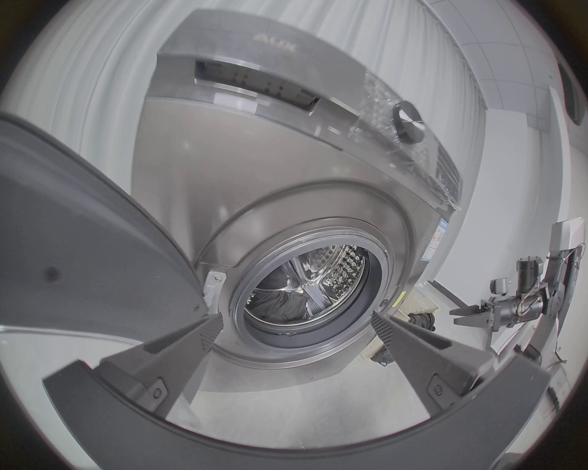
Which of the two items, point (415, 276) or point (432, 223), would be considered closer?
point (432, 223)

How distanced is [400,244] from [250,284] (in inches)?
10.87

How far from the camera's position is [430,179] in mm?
208

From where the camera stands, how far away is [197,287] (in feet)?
0.447

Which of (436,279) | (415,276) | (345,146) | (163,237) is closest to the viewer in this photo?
(163,237)

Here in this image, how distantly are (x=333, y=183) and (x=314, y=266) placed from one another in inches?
19.17

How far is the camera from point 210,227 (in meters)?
0.160

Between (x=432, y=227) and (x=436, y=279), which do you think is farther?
(x=436, y=279)

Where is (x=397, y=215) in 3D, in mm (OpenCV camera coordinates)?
(170, -31, 234)

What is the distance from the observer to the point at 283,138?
0.139 metres

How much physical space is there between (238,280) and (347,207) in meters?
0.176

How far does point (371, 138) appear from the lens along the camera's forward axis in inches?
6.14

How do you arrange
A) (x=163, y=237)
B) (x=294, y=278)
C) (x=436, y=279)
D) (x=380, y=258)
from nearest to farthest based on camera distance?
(x=163, y=237) → (x=380, y=258) → (x=294, y=278) → (x=436, y=279)

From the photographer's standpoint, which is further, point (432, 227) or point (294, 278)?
point (294, 278)

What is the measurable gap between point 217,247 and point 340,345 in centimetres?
41.3

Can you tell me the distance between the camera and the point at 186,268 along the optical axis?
4.76 inches

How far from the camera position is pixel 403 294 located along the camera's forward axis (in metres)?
0.359

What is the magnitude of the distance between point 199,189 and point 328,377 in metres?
0.775

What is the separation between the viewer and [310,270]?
62.4 centimetres

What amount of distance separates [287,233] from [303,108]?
0.141 meters

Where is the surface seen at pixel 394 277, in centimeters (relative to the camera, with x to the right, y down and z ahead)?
(22.7, 9.7, 31.6)

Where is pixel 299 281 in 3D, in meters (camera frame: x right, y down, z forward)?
(0.023, 0.189, 0.625)

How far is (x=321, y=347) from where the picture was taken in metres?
0.347
